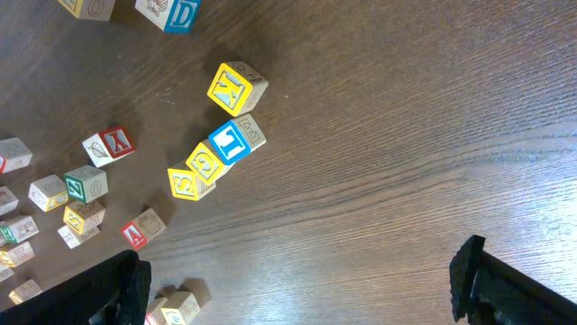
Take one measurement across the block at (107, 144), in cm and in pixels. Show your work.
Real size ≈ 3.2 cm
Edges: (101, 132), (115, 160)
Apparent size = √((115 − 101)² + (160 − 132)²) = 31 px
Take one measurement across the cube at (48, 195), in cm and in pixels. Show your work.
Real size ≈ 3.9 cm
Edges: (42, 179), (54, 207)
Apparent size = √((54 − 42)² + (207 − 179)²) = 30 px
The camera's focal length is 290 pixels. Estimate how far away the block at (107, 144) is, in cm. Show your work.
Depth = focal length × real size / apparent size = 290 × 3.2 / 31 = 29.9 cm
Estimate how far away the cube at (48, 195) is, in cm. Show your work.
Depth = focal length × real size / apparent size = 290 × 3.9 / 30 = 37.7 cm
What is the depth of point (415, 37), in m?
0.20
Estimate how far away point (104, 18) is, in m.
0.27
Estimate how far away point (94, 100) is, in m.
0.32
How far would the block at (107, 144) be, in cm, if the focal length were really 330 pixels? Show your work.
Depth = focal length × real size / apparent size = 330 × 3.2 / 31 = 34.1 cm
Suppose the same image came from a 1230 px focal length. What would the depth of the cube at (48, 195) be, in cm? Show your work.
Depth = focal length × real size / apparent size = 1230 × 3.9 / 30 = 159.9 cm
